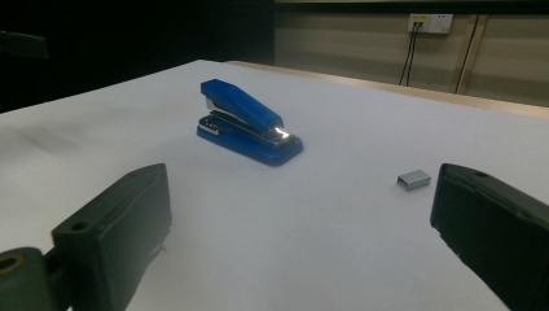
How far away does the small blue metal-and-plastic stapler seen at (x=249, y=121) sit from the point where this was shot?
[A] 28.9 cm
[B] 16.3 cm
[A]
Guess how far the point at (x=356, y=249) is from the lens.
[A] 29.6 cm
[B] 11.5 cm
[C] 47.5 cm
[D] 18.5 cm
[D]
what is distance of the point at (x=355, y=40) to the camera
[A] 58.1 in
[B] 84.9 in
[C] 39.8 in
[A]
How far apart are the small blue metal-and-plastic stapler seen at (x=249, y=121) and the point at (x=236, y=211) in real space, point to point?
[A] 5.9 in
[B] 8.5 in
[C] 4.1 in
[C]
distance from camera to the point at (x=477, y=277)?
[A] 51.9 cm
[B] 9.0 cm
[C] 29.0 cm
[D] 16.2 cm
[D]
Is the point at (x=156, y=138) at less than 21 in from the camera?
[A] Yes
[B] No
[A]
